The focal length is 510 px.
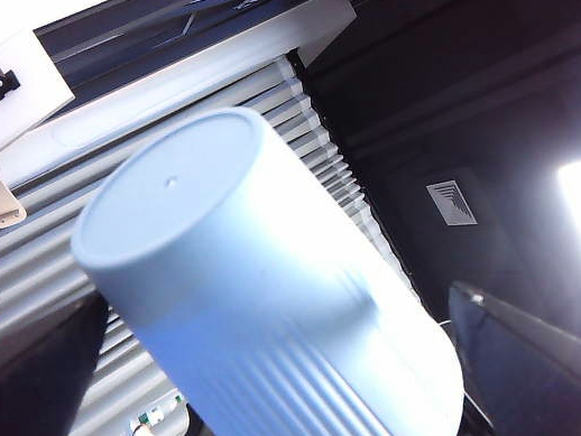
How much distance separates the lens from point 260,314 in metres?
0.109

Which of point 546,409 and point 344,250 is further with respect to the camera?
point 344,250

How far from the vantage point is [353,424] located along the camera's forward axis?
0.113 metres

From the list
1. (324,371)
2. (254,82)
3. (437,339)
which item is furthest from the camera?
(254,82)

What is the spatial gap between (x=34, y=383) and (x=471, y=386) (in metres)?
0.093

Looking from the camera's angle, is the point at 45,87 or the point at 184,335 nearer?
the point at 184,335

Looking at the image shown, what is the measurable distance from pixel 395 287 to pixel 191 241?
0.054 metres

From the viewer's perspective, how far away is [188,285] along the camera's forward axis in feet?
0.344

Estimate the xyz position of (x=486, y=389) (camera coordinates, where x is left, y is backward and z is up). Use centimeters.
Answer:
(-4.1, -11.0, -3.6)

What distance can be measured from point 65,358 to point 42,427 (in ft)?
0.043

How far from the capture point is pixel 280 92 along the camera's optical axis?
2681mm

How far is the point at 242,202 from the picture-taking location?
0.349 ft

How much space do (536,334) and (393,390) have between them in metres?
0.033

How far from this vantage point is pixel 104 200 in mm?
127

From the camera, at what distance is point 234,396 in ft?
0.374

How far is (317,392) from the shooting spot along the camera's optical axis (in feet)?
0.365

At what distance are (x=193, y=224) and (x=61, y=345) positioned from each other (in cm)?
3.5

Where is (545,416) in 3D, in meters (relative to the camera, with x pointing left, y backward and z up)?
(-0.044, -0.091, -0.034)

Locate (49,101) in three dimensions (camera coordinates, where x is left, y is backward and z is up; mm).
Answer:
(436, -912, 212)

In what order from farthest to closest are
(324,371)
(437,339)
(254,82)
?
1. (254,82)
2. (437,339)
3. (324,371)

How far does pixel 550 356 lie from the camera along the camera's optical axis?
9.3 cm

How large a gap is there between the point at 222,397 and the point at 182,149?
0.060m
